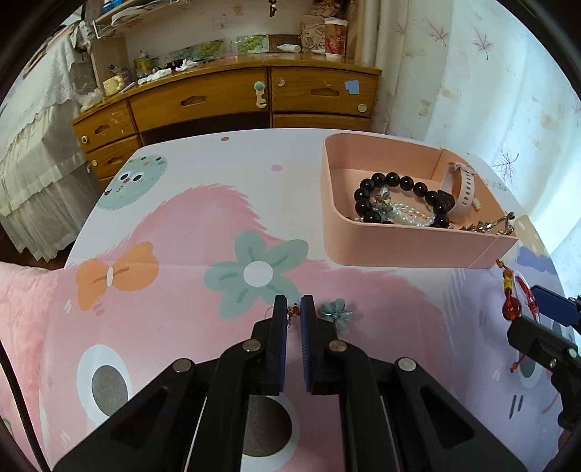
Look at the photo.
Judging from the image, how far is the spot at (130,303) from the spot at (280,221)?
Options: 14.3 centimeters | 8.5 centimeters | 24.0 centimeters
14.3 centimeters
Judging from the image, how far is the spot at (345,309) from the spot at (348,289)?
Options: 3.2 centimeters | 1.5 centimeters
1.5 centimeters
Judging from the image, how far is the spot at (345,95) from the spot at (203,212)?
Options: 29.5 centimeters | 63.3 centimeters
63.3 centimeters
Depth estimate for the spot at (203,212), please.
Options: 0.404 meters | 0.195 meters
0.195 meters
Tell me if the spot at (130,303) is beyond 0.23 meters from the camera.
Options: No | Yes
No
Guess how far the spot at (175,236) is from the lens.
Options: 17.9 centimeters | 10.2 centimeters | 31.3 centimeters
17.9 centimeters
